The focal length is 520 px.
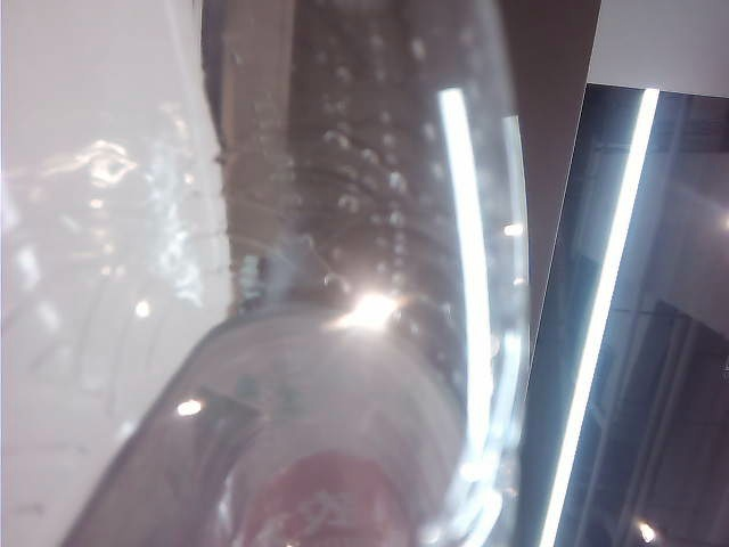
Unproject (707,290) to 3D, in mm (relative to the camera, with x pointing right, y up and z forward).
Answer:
(1587, -86, 2452)

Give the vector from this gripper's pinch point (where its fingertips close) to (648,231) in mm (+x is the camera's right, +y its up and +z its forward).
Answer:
(1314, 225, 2352)

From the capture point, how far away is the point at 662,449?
2692mm

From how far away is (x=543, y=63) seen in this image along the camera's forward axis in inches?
18.83

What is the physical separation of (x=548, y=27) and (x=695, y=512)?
10.128 ft

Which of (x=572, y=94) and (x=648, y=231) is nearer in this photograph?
(x=572, y=94)

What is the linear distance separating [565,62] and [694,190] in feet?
7.528

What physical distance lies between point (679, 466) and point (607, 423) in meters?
0.409

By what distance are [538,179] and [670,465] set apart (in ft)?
9.253

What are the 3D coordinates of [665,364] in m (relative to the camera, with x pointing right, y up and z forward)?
(1.464, -0.458, 2.588)

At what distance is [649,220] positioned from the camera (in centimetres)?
243.5

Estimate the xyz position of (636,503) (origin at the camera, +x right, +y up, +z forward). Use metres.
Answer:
(1.421, -1.240, 2.789)

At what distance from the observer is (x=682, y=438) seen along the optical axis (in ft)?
8.686

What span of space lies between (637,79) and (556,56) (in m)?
0.864

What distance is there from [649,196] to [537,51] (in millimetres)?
2248

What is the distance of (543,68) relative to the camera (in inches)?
18.88

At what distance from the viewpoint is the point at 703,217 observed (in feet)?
7.824

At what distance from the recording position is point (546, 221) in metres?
0.509

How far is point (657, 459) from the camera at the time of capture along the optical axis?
270.8 centimetres

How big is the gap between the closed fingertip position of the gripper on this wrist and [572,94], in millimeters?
478

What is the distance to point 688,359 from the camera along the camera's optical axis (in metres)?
2.553
